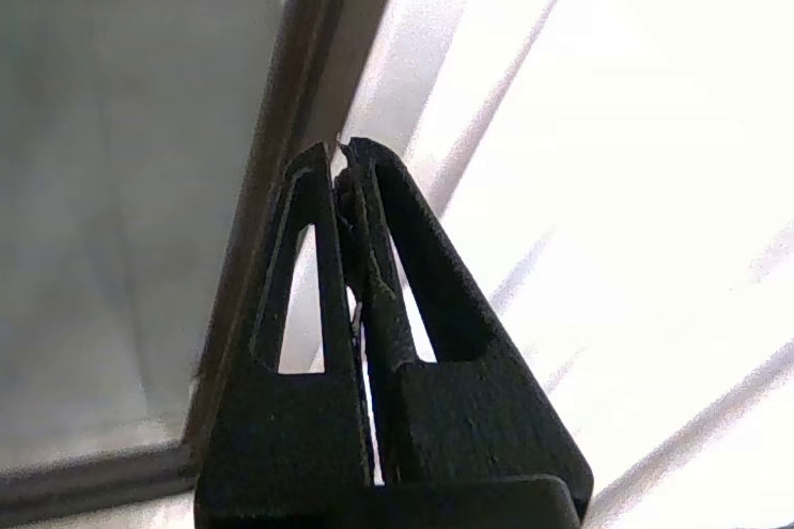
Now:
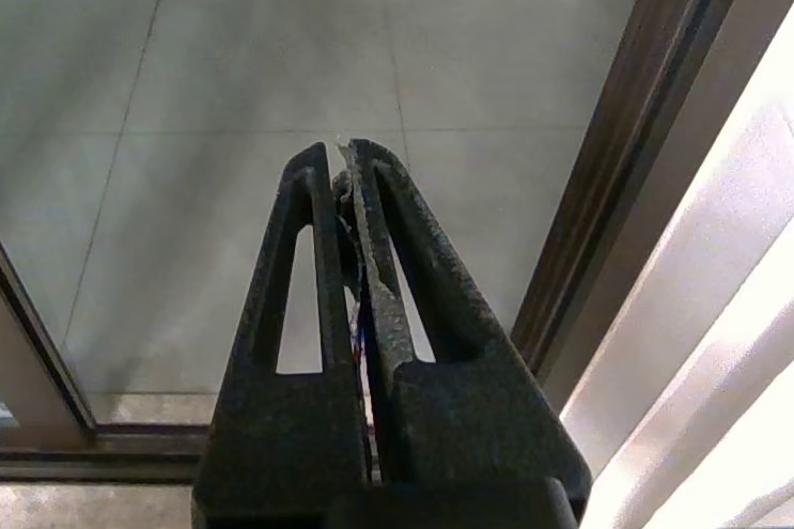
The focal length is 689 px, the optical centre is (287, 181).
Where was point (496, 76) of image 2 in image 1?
[196, 126]
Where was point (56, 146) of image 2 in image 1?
out of view
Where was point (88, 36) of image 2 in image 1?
out of view
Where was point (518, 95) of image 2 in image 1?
[215, 144]
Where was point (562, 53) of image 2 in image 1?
[252, 105]
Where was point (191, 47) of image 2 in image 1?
out of view
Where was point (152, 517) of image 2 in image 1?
out of view
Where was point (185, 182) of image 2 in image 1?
out of view
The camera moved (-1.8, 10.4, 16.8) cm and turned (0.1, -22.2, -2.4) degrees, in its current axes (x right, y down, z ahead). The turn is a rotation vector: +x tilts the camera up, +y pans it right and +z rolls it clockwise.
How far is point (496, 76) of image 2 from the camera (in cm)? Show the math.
Match in image 1: (196, 126)
Lens distortion: small
With the camera's turn undone = (196, 126) rotated by (-0.1, 22.2, 2.4) degrees = (470, 128)
Disparity in y = 128 - 76 = 52 px
Pixels from centre = 128 - 181 = -53 px
Depth = (focal length × move down - pixels from centre × move ahead) / disparity = (689 × 10.4 - (-53) × 16.8) / 52 = (7165.6 - (-890.4)) / 52 = 8056 / 52 = 154.9 cm
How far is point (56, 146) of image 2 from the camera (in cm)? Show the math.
Match in image 1: out of view, so can't triangulate
Depth by eye ≈ 146.6 cm
